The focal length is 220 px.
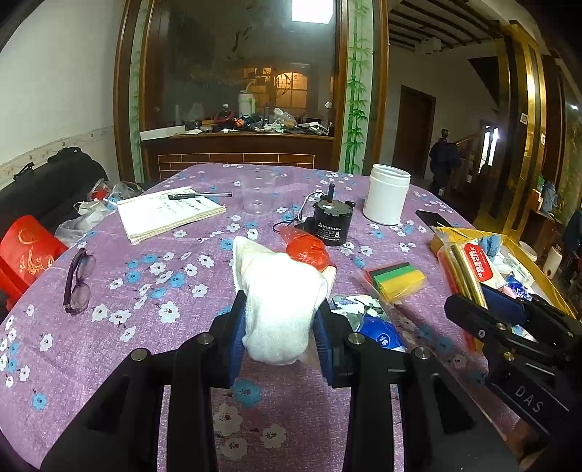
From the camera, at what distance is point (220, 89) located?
117.0 centimetres

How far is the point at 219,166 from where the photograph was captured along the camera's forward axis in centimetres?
70.9

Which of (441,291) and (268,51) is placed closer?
(441,291)

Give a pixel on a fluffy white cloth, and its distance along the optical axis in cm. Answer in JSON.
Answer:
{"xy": [278, 297], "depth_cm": 9.5}

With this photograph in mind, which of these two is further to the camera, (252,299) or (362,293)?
(362,293)

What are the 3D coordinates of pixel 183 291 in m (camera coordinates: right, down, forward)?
(-0.107, 0.060, 0.230)

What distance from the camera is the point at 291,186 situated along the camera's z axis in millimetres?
533

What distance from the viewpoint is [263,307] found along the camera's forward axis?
9.4cm

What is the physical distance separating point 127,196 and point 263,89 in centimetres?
99.9

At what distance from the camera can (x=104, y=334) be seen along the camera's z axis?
159 mm

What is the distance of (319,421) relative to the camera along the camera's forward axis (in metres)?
0.120

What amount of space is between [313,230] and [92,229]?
0.412 meters

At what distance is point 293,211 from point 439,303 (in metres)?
0.301

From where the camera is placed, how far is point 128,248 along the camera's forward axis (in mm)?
288

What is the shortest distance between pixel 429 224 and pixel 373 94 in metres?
1.114

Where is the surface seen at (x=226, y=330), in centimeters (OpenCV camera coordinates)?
(-2.1, 3.7, 8.3)

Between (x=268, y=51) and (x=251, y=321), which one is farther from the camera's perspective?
(x=268, y=51)

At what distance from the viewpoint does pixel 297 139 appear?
45.00 inches
